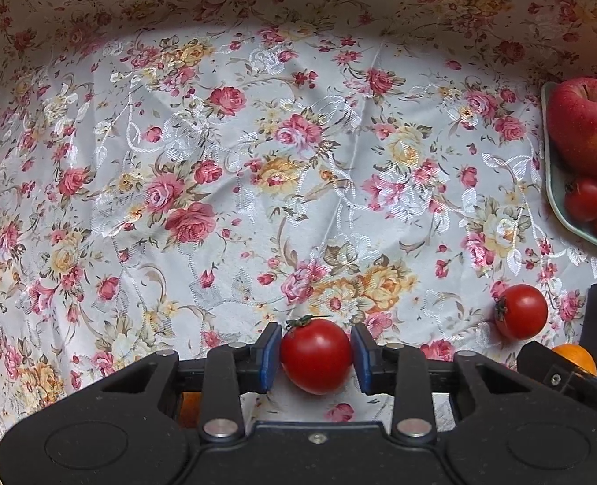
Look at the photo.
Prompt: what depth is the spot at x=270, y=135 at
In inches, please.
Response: 7.8 inches

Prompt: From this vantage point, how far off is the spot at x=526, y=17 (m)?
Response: 0.164 metres

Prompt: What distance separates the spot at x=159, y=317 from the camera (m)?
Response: 0.175 metres

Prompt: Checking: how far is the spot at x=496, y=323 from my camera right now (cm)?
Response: 16.4 centimetres

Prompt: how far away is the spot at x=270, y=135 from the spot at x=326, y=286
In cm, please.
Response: 9.9 centimetres

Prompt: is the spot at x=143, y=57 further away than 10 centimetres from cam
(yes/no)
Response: Yes

